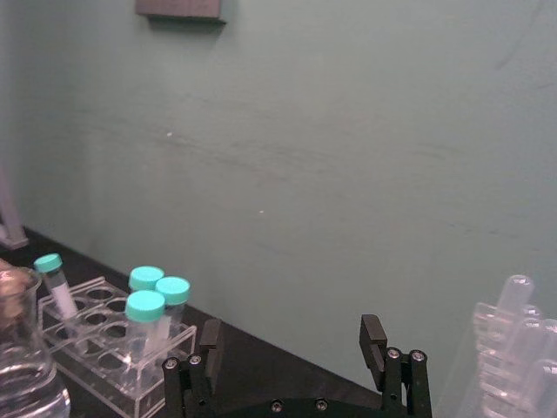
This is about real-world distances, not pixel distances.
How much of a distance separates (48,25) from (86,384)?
1.144m

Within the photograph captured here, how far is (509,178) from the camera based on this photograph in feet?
2.014

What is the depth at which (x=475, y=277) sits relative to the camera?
675mm

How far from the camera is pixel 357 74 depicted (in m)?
0.699

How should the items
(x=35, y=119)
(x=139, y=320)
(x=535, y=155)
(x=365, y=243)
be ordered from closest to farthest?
(x=139, y=320) → (x=535, y=155) → (x=365, y=243) → (x=35, y=119)

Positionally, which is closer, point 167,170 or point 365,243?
point 365,243

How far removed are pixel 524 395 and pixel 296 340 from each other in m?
0.766

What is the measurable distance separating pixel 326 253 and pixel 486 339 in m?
0.563

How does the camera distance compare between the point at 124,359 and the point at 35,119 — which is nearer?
the point at 124,359

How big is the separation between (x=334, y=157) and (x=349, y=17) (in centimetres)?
28.0

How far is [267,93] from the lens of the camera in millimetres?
793

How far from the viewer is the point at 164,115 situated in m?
0.933

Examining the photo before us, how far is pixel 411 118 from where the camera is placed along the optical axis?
2.194 ft

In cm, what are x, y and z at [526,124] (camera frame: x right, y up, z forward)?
(43.4, 14.8, 58.9)

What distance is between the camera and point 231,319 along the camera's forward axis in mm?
979

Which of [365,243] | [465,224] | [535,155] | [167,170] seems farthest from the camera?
[167,170]

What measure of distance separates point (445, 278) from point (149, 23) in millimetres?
952

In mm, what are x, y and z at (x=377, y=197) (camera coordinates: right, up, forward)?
(213, 27, 730)

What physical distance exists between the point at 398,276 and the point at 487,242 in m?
0.188

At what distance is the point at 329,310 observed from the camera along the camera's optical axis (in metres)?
0.840

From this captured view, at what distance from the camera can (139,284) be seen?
13.70 inches

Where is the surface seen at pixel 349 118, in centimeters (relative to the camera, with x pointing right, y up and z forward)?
(15.3, 19.3, 72.3)
